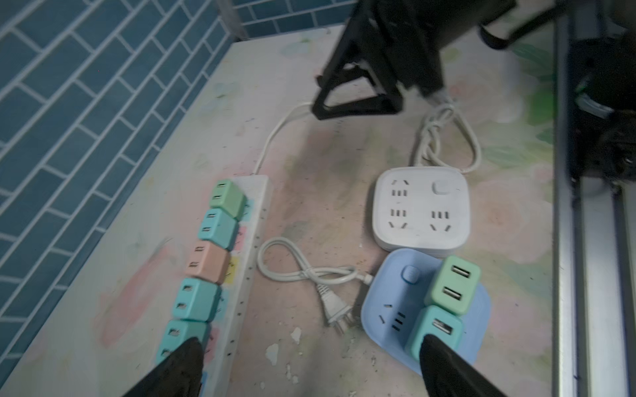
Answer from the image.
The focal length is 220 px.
Operator: Tool tip moves 4 cm along its heading. Still short of the green cube seen at (x=452, y=288) afterwards?
Robot: Yes.
Operator: What lateral offset do the fingertips have to make up to be aligned with the blue socket block seen at (x=392, y=292)?
Robot: 8.7 cm to the right.
Operator: Can you tell how far the blue socket block seen at (x=392, y=292) is from the camera?
Robot: 22.9 cm.
Operator: How far am I from the white socket block seen at (x=421, y=209), measured at the fingertips?
Robot: 21.3 cm.
Operator: For alignment with the green cube seen at (x=452, y=288), what lateral step should the arm take?
Robot: 11.4 cm to the right.
